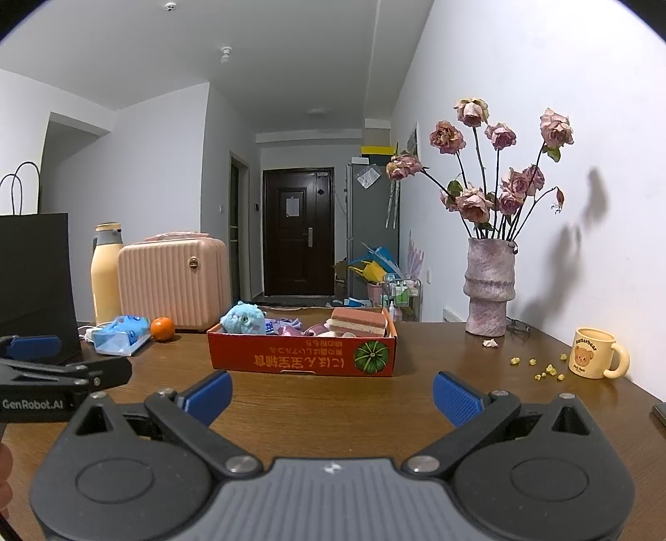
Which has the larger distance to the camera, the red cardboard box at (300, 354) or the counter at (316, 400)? red cardboard box
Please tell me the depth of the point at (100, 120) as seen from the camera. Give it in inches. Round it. 92
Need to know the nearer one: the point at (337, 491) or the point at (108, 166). point at (337, 491)
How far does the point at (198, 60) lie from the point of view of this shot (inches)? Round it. 79
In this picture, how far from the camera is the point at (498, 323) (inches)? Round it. 27
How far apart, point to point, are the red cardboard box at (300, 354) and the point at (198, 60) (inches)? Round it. 118
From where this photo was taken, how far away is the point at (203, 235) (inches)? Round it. 30
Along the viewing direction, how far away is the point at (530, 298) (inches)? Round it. 32
